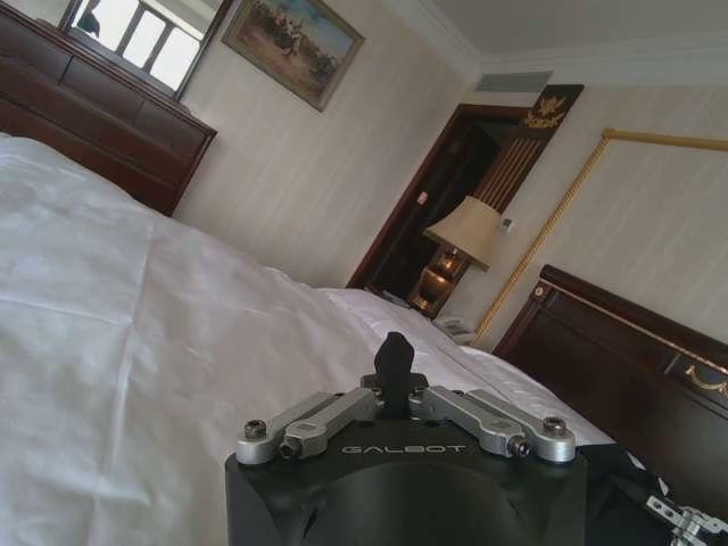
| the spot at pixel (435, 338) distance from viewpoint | 1.55 m |
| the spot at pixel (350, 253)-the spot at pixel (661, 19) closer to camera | the spot at pixel (661, 19) |
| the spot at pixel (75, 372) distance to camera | 0.45 m |
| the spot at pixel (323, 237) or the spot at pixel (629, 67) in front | the spot at pixel (629, 67) |
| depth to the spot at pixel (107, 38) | 2.56 m |
